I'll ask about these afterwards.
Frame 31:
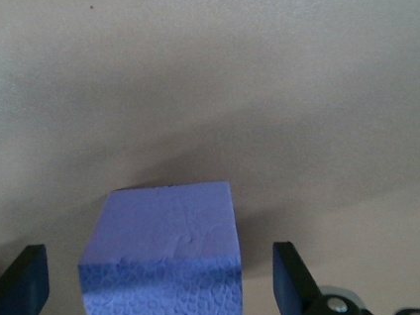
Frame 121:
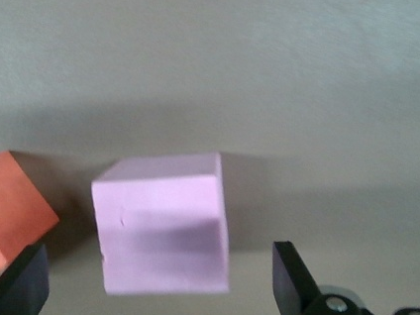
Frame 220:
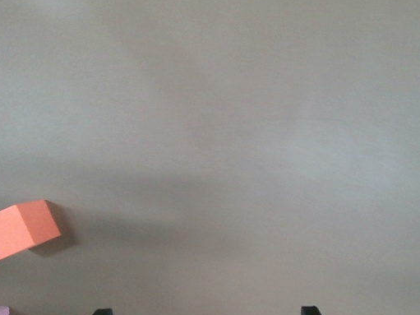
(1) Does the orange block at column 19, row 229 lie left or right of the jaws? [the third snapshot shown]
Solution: Left
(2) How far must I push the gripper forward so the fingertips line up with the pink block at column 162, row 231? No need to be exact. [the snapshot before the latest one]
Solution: 3 centimetres
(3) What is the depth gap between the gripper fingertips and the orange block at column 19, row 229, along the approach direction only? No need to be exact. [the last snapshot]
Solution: 25 centimetres
